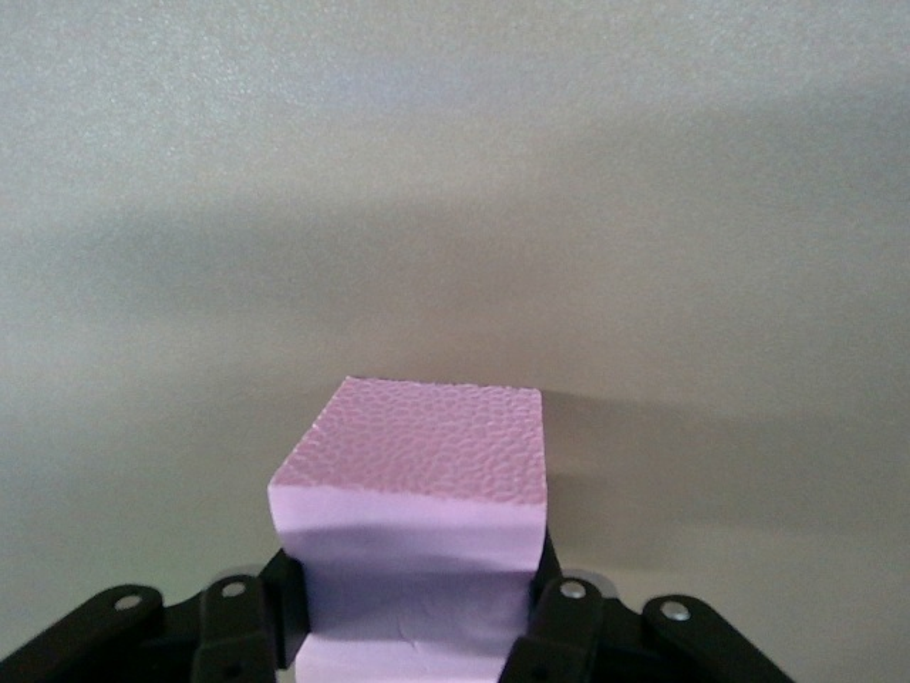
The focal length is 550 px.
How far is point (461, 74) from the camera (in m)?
0.133
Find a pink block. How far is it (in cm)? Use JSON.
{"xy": [408, 497], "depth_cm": 11.2}
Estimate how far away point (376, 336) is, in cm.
16.3
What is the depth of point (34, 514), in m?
0.212
